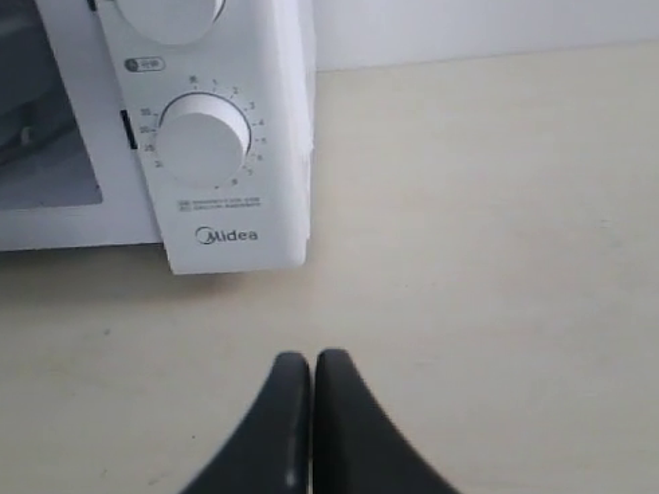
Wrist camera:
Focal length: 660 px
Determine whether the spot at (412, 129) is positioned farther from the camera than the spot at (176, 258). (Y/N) Y.
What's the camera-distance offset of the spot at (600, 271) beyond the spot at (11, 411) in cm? 5.2 cm.
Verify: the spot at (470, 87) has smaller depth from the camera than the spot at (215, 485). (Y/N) N.
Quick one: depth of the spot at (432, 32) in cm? 63.0 cm.
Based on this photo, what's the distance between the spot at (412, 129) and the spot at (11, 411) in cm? 36.3 cm.
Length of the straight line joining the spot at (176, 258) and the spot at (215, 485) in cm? 31.6 cm.
